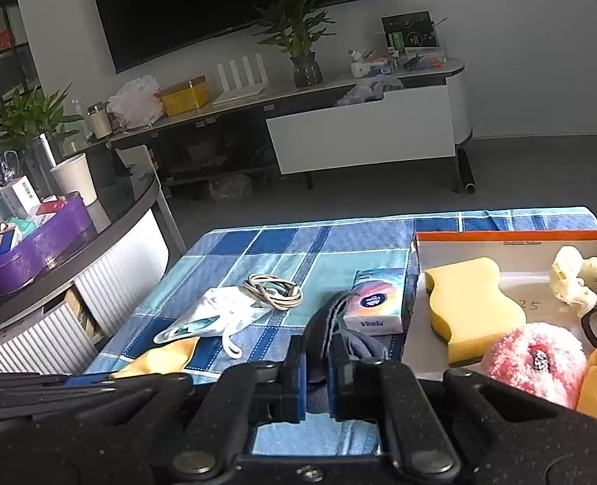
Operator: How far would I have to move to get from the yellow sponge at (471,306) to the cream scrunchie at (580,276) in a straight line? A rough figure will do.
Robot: approximately 0.11 metres
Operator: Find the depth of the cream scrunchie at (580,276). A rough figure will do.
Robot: approximately 0.29 metres
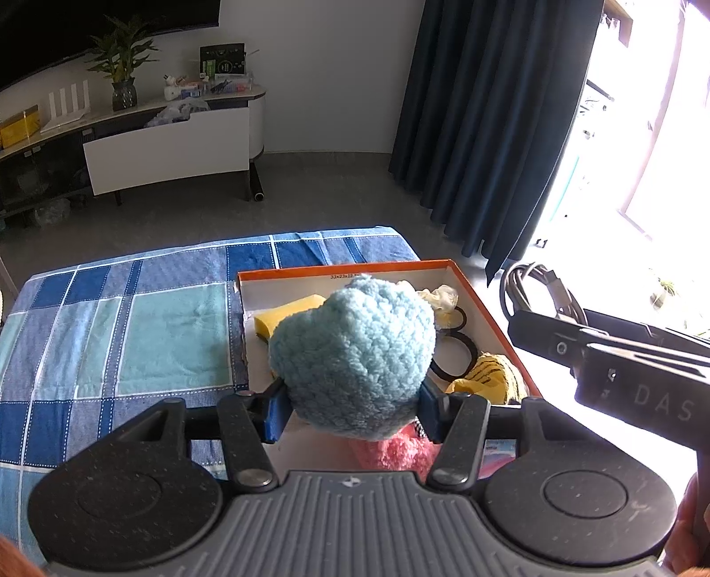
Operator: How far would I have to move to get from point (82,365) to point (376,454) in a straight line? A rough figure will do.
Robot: approximately 0.28 metres
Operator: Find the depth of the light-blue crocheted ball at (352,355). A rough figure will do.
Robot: approximately 0.11 metres
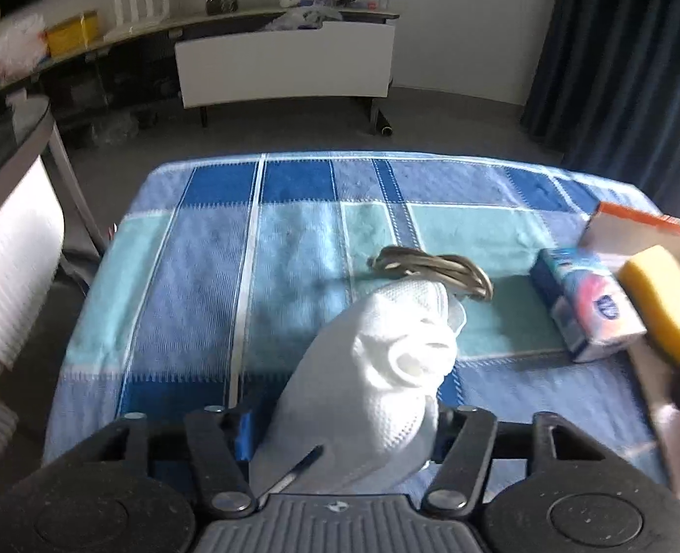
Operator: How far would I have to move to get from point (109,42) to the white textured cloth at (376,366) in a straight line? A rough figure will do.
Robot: approximately 1.25 metres
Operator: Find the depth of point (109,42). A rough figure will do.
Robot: approximately 0.79 metres
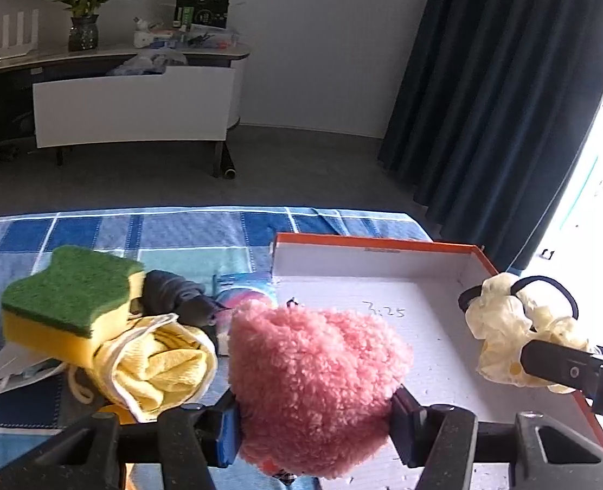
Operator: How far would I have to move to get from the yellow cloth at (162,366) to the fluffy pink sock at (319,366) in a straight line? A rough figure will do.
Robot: approximately 0.16 metres
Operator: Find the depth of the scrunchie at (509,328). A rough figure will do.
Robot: approximately 0.18 metres
